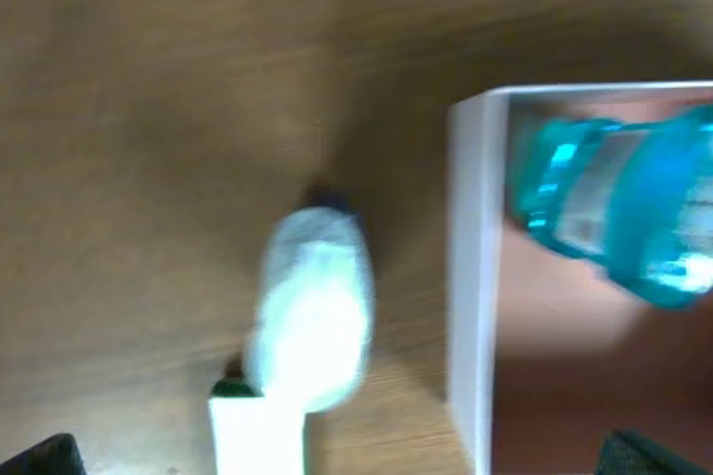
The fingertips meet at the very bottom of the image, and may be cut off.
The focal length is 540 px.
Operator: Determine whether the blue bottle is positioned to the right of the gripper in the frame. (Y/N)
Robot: Y
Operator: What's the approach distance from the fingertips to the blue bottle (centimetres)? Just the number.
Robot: 10.7
